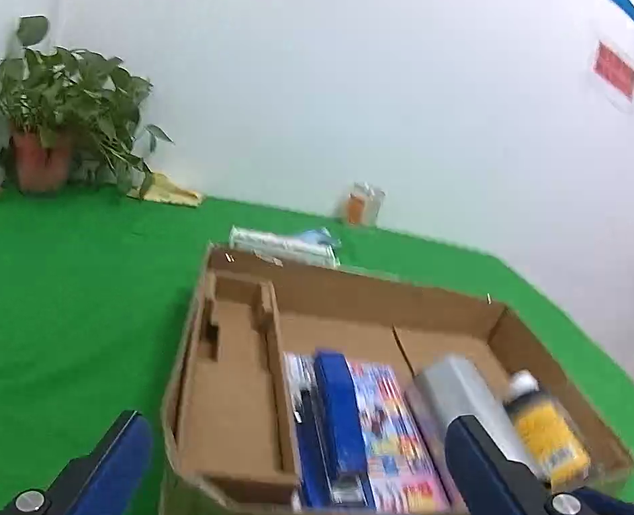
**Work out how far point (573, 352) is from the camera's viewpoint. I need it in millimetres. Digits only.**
665

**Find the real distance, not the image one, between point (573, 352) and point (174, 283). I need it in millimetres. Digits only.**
710

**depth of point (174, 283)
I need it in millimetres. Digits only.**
527

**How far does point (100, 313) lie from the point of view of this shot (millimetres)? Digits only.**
415

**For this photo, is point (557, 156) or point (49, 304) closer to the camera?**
point (49, 304)

